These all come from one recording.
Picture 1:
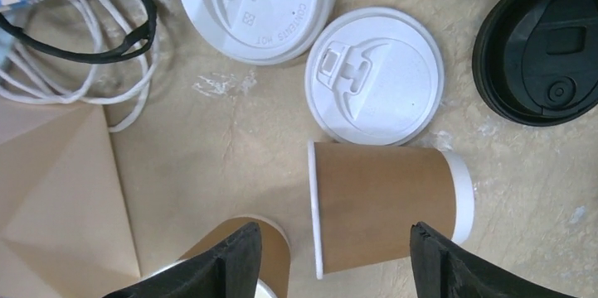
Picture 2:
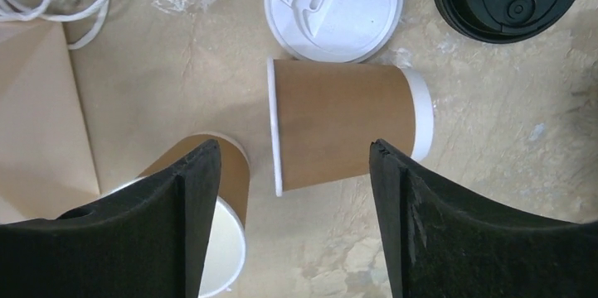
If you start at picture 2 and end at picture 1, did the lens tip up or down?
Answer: up
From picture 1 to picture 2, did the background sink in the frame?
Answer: no
